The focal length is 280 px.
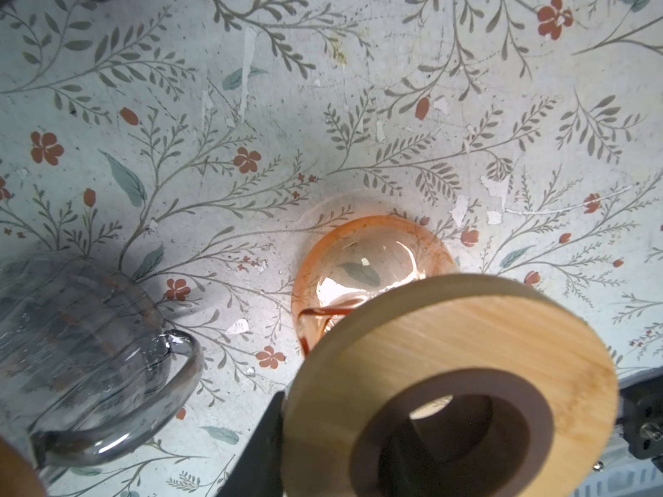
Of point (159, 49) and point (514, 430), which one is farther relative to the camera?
point (159, 49)

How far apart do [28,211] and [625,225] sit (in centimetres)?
36.8

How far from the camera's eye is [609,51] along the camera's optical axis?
0.155m

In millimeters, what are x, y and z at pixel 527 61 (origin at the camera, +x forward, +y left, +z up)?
(153, -108, 97)

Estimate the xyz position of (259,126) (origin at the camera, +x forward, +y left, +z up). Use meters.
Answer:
(0.154, 0.040, 0.063)

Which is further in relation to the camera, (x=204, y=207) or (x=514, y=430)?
(x=204, y=207)

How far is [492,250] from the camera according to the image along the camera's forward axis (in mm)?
184

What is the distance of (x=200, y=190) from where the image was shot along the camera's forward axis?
0.161m

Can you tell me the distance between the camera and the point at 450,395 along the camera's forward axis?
0.240ft

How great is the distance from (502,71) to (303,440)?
190 mm

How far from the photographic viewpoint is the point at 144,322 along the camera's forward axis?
154mm

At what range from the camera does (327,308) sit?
6.94 inches

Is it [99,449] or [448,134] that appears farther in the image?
[448,134]

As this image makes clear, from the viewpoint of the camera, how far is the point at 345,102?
15.3cm

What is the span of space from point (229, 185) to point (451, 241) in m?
0.141

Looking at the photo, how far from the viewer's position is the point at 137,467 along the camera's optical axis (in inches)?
8.48

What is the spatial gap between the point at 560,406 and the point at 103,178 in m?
0.221
